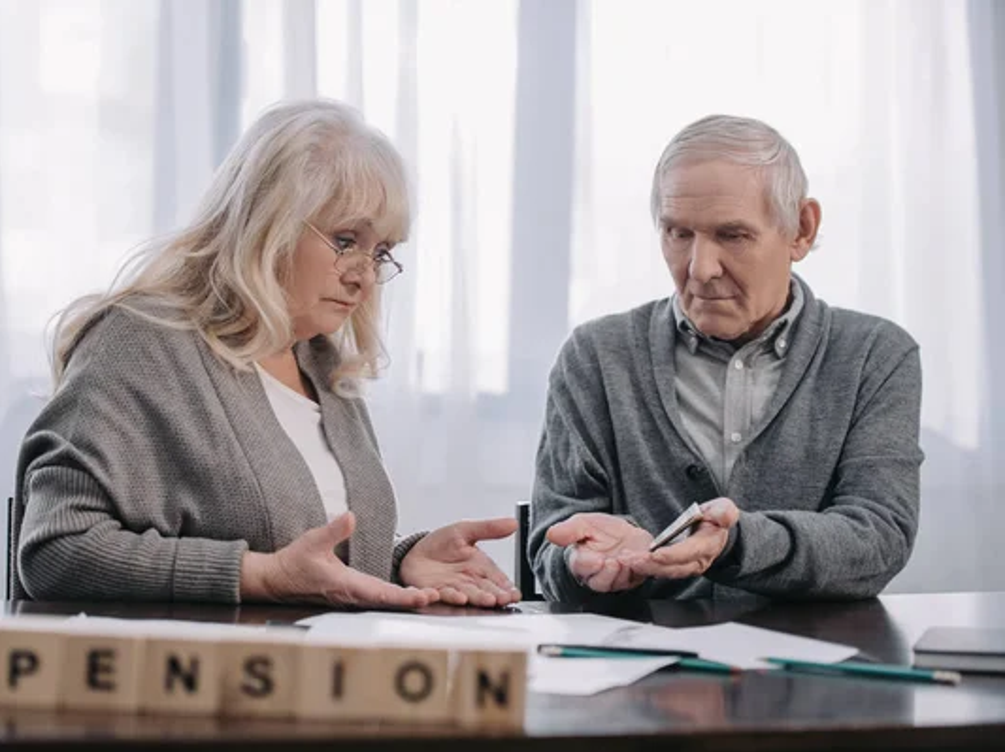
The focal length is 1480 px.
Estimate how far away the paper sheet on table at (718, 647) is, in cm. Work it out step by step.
Edge pixels: (608, 636), (858, 652)
Actual span across the line of sight: about 23.2 cm
Apparent span = sqrt((858 - 608)^2 + (652 - 636)^2) = 251 px
Distance from the camera = focal length * actual span / apparent span = 1480 * 23.2 / 251 = 136.8 cm
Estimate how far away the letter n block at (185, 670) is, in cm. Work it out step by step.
Edge pixels: (141, 676), (219, 676)
Actual span across the line of sight: about 5.0 cm
Apparent span = 219 - 141 = 78 px
Distance from the camera = focal length * actual span / apparent span = 1480 * 5.0 / 78 = 94.9 cm
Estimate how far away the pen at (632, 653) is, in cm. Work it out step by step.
Edge pixels: (539, 647), (738, 668)
Actual span across the line of sight: about 17.1 cm
Apparent span = sqrt((738 - 539)^2 + (668 - 647)^2) = 200 px
Distance from the camera = focal length * actual span / apparent span = 1480 * 17.1 / 200 = 126.5 cm
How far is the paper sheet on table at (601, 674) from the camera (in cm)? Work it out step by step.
Edge pixels: (530, 657), (676, 660)
Actual span across the line of sight: about 11.6 cm
Apparent span = sqrt((676 - 530)^2 + (660 - 657)^2) = 146 px
Distance from the camera = focal length * actual span / apparent span = 1480 * 11.6 / 146 = 117.6 cm
